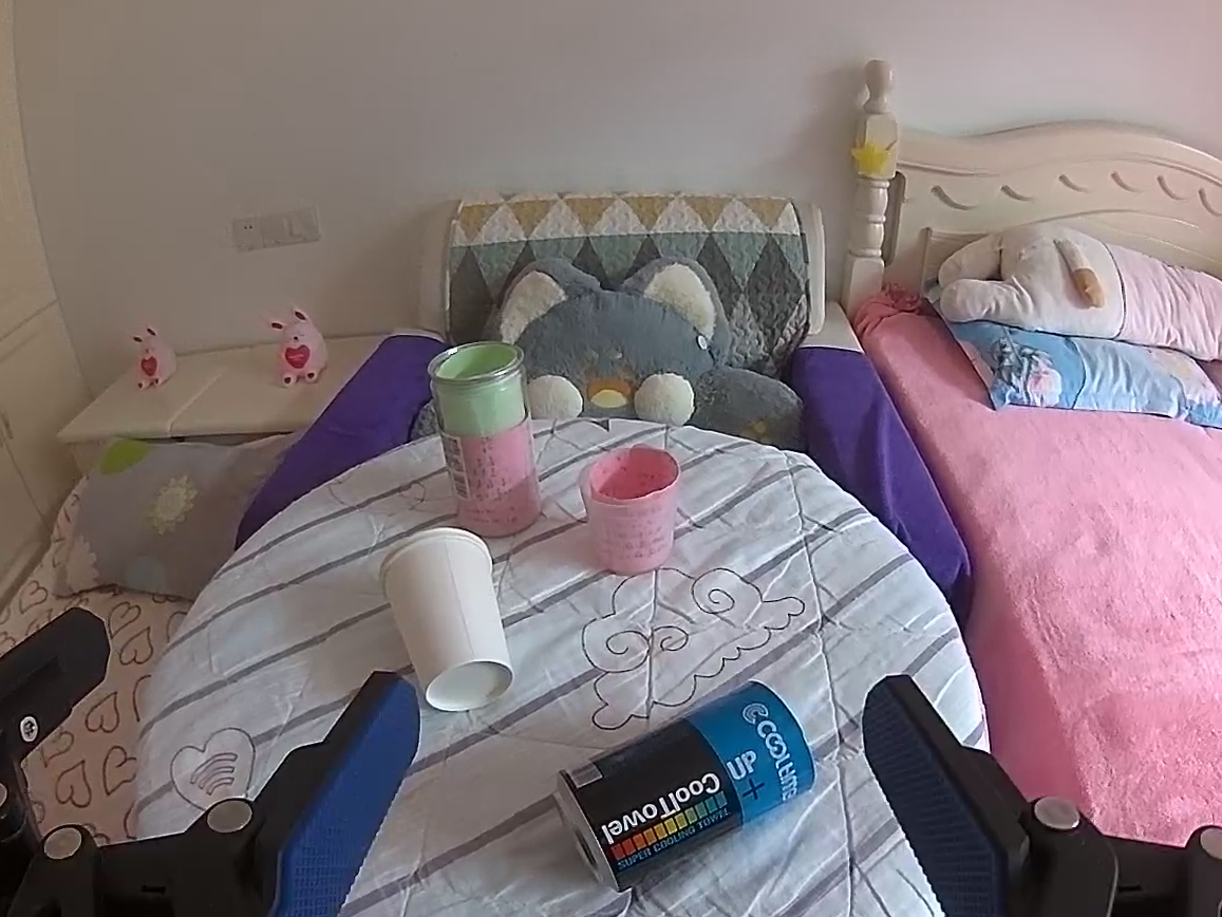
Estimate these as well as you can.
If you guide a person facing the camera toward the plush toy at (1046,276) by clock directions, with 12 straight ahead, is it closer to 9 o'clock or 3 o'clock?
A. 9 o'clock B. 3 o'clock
A.
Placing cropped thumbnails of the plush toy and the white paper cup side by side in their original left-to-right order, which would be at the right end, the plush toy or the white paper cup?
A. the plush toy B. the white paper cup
A.
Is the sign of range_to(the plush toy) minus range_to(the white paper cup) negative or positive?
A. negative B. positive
B.
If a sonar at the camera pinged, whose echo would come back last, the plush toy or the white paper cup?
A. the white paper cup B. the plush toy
B.
